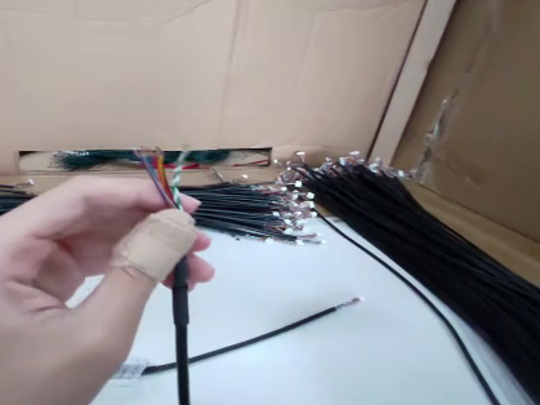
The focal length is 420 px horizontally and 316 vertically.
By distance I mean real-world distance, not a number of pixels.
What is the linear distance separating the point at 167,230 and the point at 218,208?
1.710ft

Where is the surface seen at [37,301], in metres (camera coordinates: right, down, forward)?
(-0.066, 0.040, 0.120)

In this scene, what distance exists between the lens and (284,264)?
0.594 meters

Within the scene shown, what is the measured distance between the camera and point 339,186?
2.532 ft

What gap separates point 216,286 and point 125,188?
411 mm

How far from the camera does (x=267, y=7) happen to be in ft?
2.029

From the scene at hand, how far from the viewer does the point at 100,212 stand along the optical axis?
0.472ft

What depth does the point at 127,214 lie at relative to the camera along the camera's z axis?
0.485 feet

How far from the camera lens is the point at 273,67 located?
27.84 inches

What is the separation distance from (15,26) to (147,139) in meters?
0.327

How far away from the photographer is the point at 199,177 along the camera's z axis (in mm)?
770

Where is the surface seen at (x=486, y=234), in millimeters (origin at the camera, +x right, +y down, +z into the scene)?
(286, 44, 776)

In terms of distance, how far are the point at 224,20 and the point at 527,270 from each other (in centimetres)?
58.0

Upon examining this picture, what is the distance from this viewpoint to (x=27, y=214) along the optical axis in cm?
11.8

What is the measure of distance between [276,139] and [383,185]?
0.643 feet

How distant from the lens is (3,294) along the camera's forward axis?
11.1cm

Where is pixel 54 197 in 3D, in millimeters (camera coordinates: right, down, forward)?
(-65, 1, 122)
